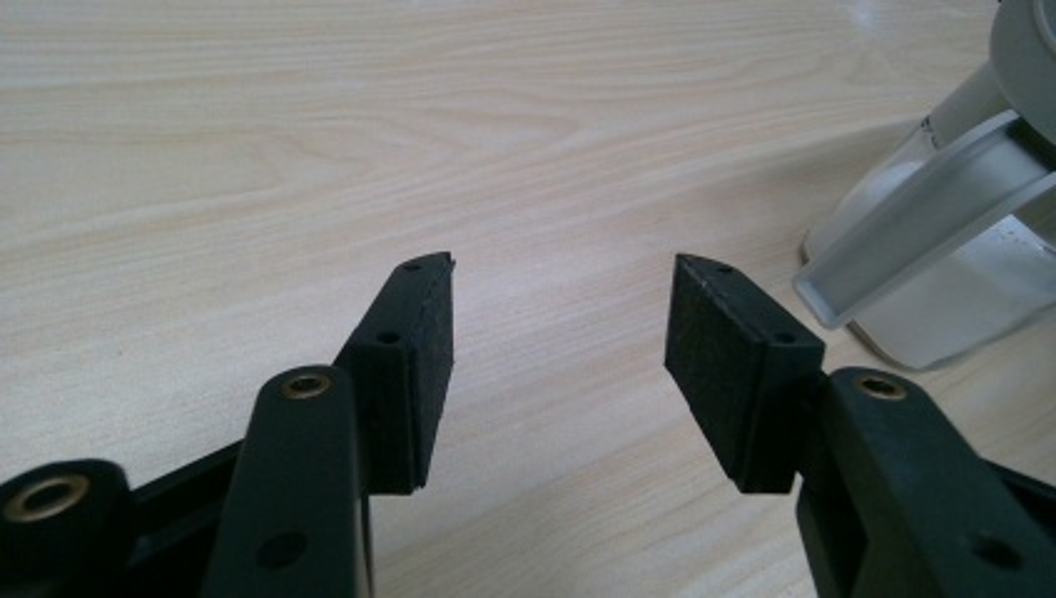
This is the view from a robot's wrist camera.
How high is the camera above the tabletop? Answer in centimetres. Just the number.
14.5

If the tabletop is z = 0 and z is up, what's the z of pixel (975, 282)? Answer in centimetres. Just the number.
4.7

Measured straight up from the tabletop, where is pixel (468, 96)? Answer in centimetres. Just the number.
0.0

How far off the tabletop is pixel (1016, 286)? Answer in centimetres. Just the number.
5.3

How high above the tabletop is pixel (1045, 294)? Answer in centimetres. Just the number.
5.4

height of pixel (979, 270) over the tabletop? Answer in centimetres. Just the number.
5.1

